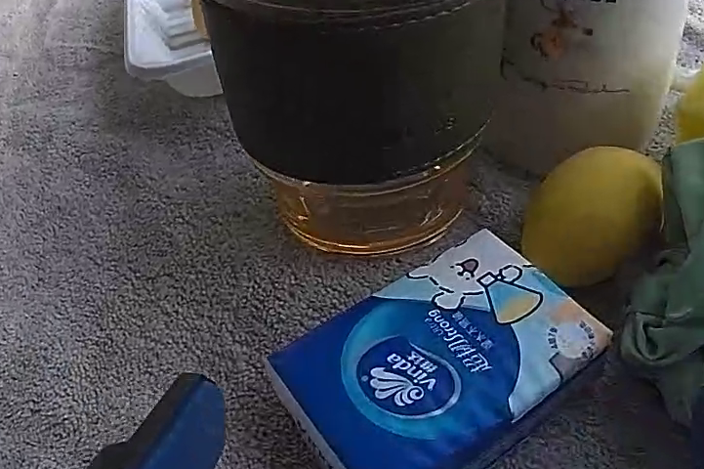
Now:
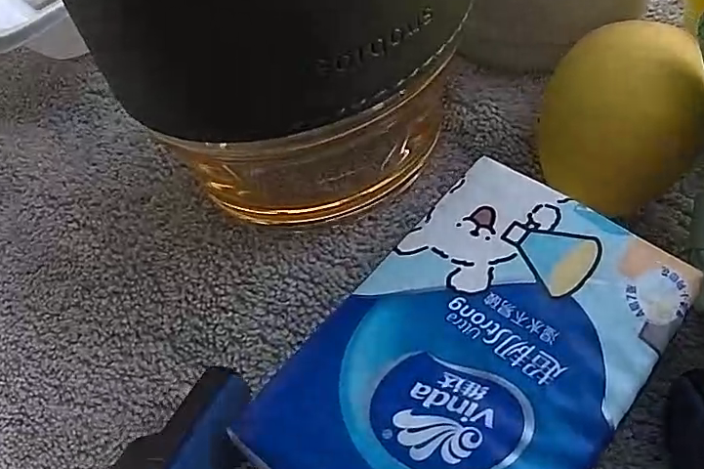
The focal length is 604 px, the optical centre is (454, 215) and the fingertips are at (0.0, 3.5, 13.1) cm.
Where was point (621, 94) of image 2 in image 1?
[592, 201]
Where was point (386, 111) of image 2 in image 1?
[417, 182]
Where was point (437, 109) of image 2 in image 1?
[463, 192]
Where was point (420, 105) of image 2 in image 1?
[446, 184]
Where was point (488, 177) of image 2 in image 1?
[482, 241]
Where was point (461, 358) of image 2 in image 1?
[426, 345]
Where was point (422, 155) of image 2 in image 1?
[445, 223]
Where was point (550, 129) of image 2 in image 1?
[533, 217]
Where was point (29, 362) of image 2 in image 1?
[123, 305]
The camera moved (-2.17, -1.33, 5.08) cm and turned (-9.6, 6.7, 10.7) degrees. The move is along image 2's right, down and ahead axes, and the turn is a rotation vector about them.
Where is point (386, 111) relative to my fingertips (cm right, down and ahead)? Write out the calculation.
Same point in image 1: (417, 182)
Lens distortion: small
With the camera's turn undone = (417, 182) rotated by (9.6, -6.7, -10.7) degrees = (328, 92)
Disparity in x = 328 − 386 = -58 px
Pixels from centre = 328 − 454 = -126 px
Depth = (focal length × move right − pixels from centre × move ahead) ÷ disparity = (604 × (-2.17) − (-126) × 5.08) ÷ (-58) = (-1310.68 − (-640.08)) ÷ (-58) = -670.6 ÷ (-58) = 11.6 cm
Right of the camera = (x − centre x) × depth ÷ focal length = (386 − 454) × 11.6 ÷ 604 = -1.3 cm
Down from the camera = (y − centre y) × depth ÷ focal length = (111 − 215) × 11.6 ÷ 604 = -2.0 cm
Offset = (right, down, depth) − fingertips = (-1.3, -2.0, 11.6) − (0.0, 3.5, 13.1) = (-1.3, -5.5, -1.5) cm
Between the fingers? no
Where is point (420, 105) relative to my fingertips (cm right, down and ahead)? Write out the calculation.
Same point in image 1: (446, 184)
Lens distortion: small
With the camera's turn undone = (446, 184) rotated by (9.6, -6.7, -10.7) degrees = (359, 89)
Disparity in x = 359 − 420 = -61 px
Pixels from centre = 359 − 454 = -95 px
Depth = (focal length × move right − pixels from centre × move ahead) ÷ disparity = (604 × (-2.17) − (-95) × 5.08) ÷ (-61) = (-1310.68 − (-482.6)) ÷ (-61) = -828.08 ÷ (-61) = 13.6 cm
Right of the camera = (x − centre x) × depth ÷ focal length = (420 − 454) × 13.6 ÷ 604 = -0.8 cm
Down from the camera = (y − centre y) × depth ÷ focal length = (105 − 215) × 13.6 ÷ 604 = -2.5 cm
Offset = (right, down, depth) − fingertips = (-0.8, -2.5, 13.6) − (0.0, 3.5, 13.1) = (-0.8, -6.0, 0.5) cm
Between the fingers? no
